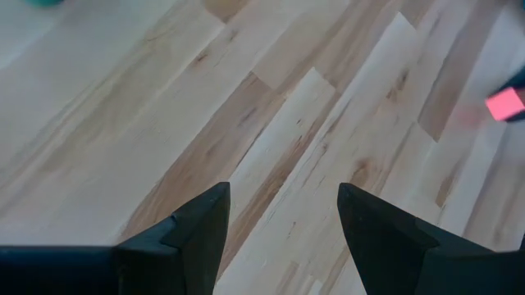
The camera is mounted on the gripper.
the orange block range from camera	0.342 metres
